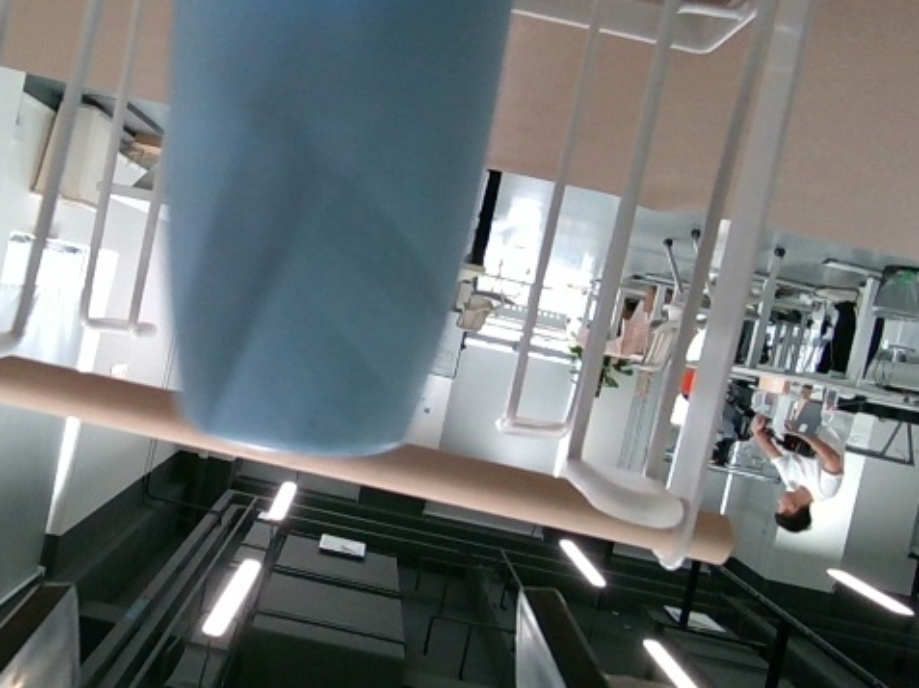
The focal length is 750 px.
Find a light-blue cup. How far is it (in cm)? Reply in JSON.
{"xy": [345, 16], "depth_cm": 12.8}
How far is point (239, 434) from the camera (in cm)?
15.0
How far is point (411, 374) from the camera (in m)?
0.151
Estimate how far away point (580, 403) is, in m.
0.195
